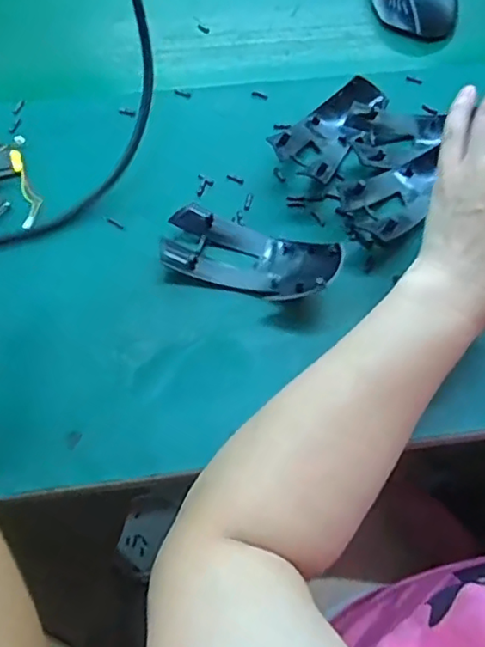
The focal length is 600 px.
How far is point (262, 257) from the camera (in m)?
0.38
